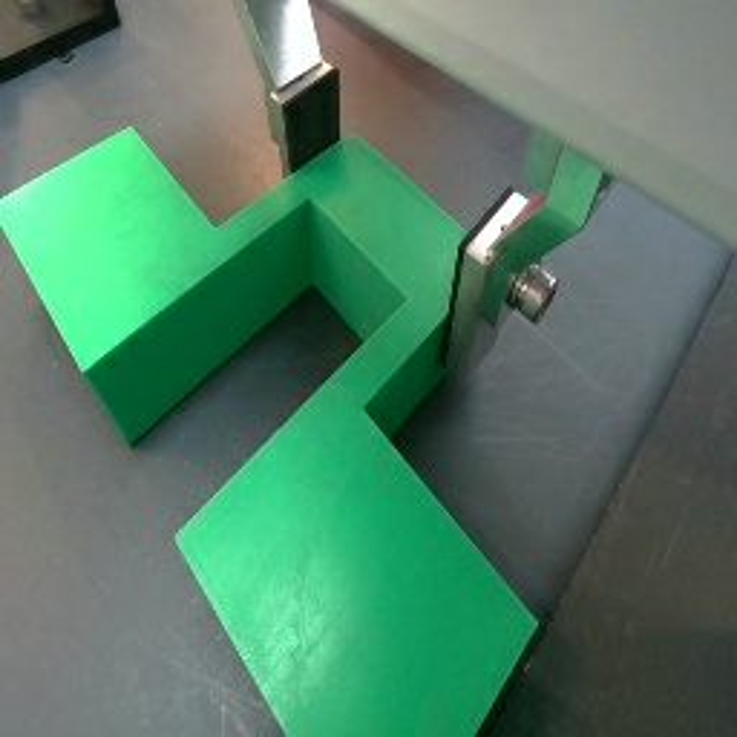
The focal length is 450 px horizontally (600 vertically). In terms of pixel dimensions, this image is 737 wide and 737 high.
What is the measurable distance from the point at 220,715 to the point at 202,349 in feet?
0.24

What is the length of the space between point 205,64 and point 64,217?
0.12 metres

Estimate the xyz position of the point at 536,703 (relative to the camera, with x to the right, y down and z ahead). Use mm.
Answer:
(39, 55, 97)

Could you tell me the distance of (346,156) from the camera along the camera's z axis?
14.8 centimetres

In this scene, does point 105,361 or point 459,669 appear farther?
point 105,361

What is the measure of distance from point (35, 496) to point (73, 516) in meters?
0.01

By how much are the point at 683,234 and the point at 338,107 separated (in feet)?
0.48

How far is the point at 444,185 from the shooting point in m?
0.19

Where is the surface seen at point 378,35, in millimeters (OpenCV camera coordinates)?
(10, -131, 234)

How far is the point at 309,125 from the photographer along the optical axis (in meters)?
0.14

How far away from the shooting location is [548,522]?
12.8 cm

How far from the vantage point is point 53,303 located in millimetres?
119

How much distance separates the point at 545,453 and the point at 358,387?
0.214 feet

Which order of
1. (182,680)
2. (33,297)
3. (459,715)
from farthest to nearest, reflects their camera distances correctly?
1. (33,297)
2. (182,680)
3. (459,715)

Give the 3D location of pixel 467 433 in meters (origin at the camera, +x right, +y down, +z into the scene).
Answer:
(0.033, 0.015, 0.139)

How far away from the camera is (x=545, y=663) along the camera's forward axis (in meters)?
0.10

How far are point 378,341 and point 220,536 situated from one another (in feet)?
0.17

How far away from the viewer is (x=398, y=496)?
0.10 meters

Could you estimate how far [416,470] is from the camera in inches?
5.38

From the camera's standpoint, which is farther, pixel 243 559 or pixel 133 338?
pixel 133 338

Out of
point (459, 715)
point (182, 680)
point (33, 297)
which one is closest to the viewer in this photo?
point (459, 715)

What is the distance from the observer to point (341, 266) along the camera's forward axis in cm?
14.3

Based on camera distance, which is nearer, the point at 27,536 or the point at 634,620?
the point at 634,620
